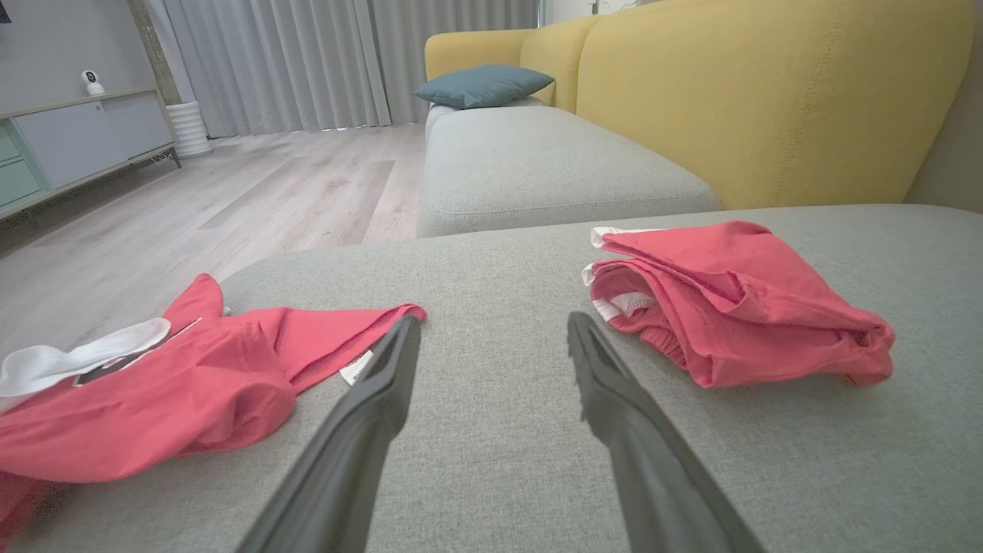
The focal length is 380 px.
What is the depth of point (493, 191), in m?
0.67
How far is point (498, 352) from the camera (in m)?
0.27
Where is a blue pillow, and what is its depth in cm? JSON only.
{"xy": [489, 85], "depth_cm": 158.2}
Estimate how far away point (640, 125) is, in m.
1.02
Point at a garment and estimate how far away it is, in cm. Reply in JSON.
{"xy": [715, 290], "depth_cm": 21.0}
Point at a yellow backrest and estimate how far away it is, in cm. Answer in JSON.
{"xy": [786, 93], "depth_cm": 57.5}
